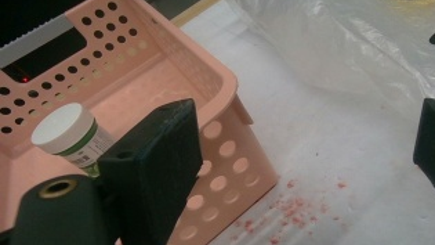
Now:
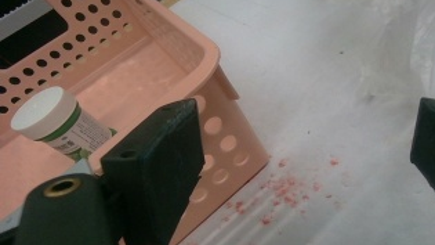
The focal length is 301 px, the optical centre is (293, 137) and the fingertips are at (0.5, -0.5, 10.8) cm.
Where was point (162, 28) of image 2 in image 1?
[174, 46]
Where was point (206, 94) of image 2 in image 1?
[222, 120]
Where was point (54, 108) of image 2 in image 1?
[73, 124]
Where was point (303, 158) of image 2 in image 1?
[311, 180]
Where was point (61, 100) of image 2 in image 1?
[80, 116]
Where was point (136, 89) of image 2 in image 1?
[148, 103]
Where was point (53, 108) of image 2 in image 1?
[72, 124]
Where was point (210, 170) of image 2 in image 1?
[222, 191]
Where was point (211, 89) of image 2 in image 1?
[228, 114]
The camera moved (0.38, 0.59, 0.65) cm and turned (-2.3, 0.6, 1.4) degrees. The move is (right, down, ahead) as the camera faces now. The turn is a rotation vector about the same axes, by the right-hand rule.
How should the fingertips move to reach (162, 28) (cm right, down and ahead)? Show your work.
Match in image 1: (174, 46)
Lens distortion: small
With the camera's turn undone = (174, 46) rotated by (2.3, -0.6, -1.4) degrees = (166, 35)
Parallax in y = 35 - 28 = 7 px, too small to triangulate
Depth by eye ~ 20.8 cm
Right of the camera = (x - centre x) * depth / focal length = (162 - 293) * 20.8 / 301 = -9.1 cm
Down from the camera = (y - centre y) * depth / focal length = (28 - 137) * 20.8 / 301 = -7.5 cm
From the fingertips = (right, down, depth) - fingertips = (-9.1, -7.5, 20.8) - (0.5, -0.5, 10.8) = (-9.6, -7.0, 10.0) cm
Between the fingers? no
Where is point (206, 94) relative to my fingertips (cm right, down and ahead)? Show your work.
Match in image 1: (222, 120)
Lens distortion: small
With the camera's turn undone = (222, 120) rotated by (2.3, -0.6, -1.4) degrees = (218, 110)
Parallax in y = 110 - 94 = 16 px
Pixels from centre = 110 - 137 = -27 px
Depth = (focal length * move down - pixels from centre * move ahead) / parallax = (301 * 0.59 - (-27) * 0.65) / 16 = (177.59 - (-17.55)) / 16 = 195.14 / 16 = 12.2 cm
Right of the camera = (x - centre x) * depth / focal length = (206 - 293) * 12.2 / 301 = -3.5 cm
Down from the camera = (y - centre y) * depth / focal length = (94 - 137) * 12.2 / 301 = -1.7 cm
From the fingertips = (right, down, depth) - fingertips = (-3.5, -1.7, 12.2) - (0.5, -0.5, 10.8) = (-4.0, -1.2, 1.4) cm
Between the fingers? no
